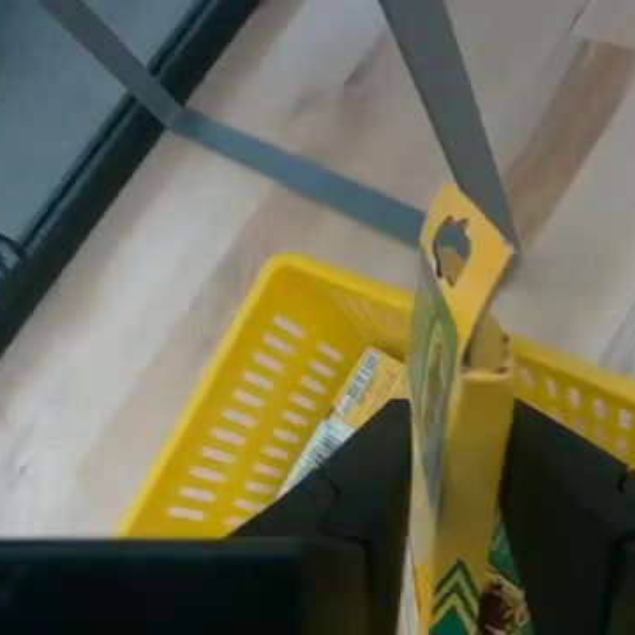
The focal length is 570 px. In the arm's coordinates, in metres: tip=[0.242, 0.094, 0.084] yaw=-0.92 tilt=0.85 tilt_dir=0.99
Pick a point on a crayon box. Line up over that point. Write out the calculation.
Crayon box: at (454, 378)
Going straight down, the gripper lands at: (457, 422)
Error right in the image ~ 0.009 m
Error up in the image ~ -0.003 m
Image right, in the arm's axes = (cos(yaw), sin(yaw)) = (cos(-0.92), sin(-0.92)) = (0.606, -0.796)
Image up, in the arm's axes = (-sin(yaw), cos(yaw)) = (0.796, 0.606)
Move = error right * image right + error up * image up = 0.009 * (0.606, -0.796) + (-0.003) * (0.796, 0.606) = (0.003, -0.009) m
New position = tip + move = (0.242, 0.094) + (0.003, -0.009) = (0.245, 0.085) m
Length of the move = sqrt(0.003**2 + (-0.009)**2) = 0.009 m
Already lined up (within 0.02 m)? 0.009 < 0.02, so yes
